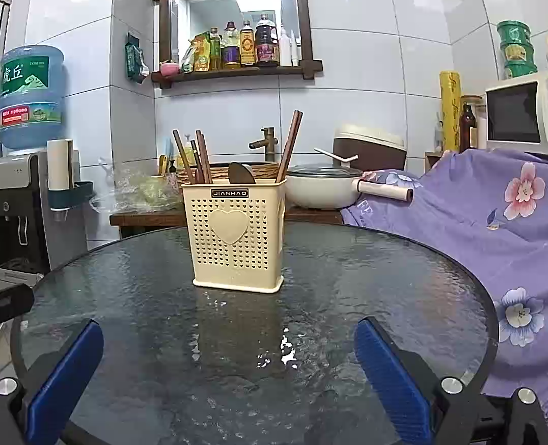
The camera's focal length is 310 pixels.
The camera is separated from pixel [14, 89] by 0.71 meters.
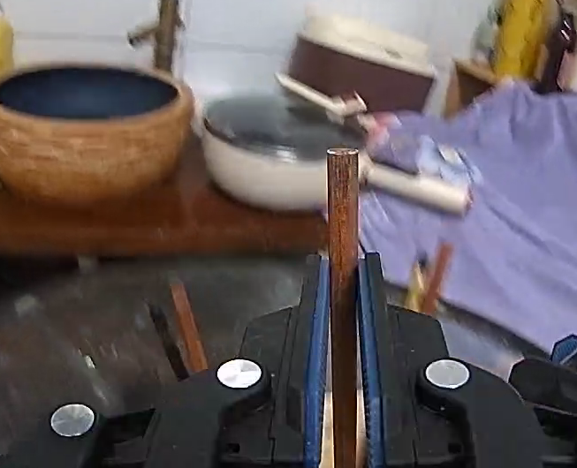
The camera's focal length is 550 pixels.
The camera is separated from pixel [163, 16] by 0.97 meters.
